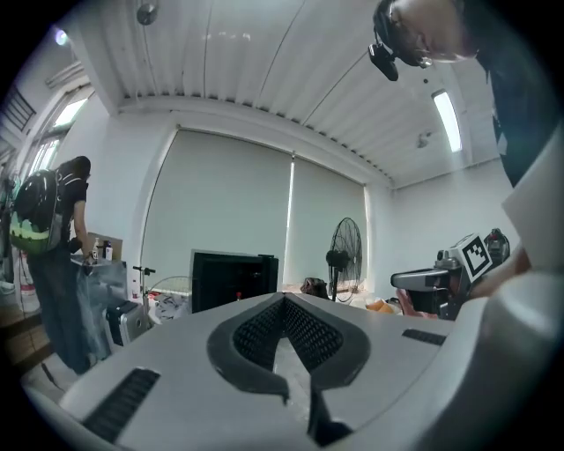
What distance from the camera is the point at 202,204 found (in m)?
1.406

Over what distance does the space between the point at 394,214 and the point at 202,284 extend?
148.94 inches

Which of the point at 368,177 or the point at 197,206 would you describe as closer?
the point at 197,206

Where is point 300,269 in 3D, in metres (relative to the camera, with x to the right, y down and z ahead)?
(0.262, 0.615, 1.778)

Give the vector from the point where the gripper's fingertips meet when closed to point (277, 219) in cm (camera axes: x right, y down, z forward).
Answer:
(-7.2, -13.1, 162.8)

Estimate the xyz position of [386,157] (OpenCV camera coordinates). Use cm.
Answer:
(206.1, -135.6, 205.7)

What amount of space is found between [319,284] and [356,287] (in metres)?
1.000

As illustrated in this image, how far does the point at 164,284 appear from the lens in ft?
3.688

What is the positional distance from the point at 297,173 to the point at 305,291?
1.698m

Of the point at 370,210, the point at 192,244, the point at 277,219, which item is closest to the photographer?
the point at 192,244

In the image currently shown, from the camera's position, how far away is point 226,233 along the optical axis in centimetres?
148.2

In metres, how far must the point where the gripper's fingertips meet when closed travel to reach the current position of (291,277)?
1.733

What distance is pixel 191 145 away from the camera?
4.605ft

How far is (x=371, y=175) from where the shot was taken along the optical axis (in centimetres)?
237.9

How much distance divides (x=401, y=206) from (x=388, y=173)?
0.872 meters

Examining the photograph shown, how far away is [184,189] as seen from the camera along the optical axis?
4.399 ft

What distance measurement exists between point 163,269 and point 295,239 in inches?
65.77

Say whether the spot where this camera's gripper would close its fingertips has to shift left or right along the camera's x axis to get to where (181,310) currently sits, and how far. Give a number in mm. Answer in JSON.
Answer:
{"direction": "left", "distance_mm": 809}

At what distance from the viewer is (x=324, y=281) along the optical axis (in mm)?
1901

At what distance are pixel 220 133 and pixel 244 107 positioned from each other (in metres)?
0.494

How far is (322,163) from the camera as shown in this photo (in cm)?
210.1

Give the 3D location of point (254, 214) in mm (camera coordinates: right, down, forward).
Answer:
(-346, -140, 1632)

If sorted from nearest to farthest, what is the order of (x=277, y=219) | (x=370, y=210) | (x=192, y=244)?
(x=192, y=244) → (x=277, y=219) → (x=370, y=210)

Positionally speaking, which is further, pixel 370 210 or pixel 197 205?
pixel 370 210

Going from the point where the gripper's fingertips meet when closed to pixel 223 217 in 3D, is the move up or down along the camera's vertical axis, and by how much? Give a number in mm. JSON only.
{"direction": "up", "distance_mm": 154}

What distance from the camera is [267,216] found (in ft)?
5.556
